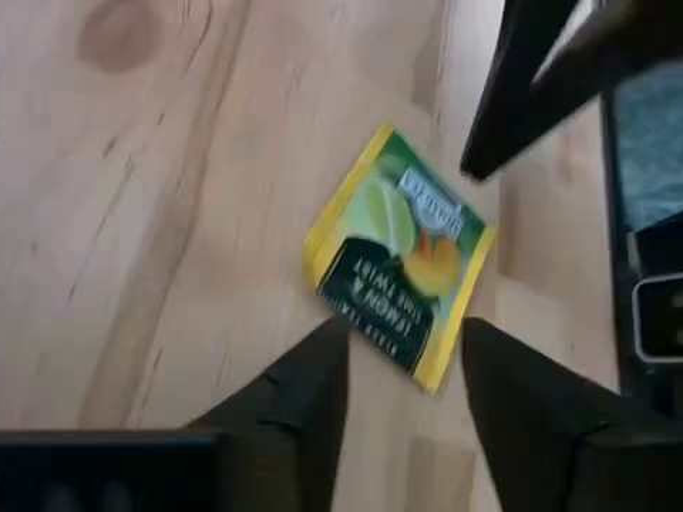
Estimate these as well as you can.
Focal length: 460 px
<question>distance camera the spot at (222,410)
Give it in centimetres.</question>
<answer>6.3</answer>
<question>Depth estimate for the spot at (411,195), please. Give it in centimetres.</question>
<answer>16.6</answer>
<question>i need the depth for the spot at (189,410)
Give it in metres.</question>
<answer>0.114</answer>
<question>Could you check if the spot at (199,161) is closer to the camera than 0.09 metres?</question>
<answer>No</answer>
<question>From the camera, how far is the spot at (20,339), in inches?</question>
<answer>3.9</answer>
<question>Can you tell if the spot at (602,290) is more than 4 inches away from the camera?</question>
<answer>Yes</answer>
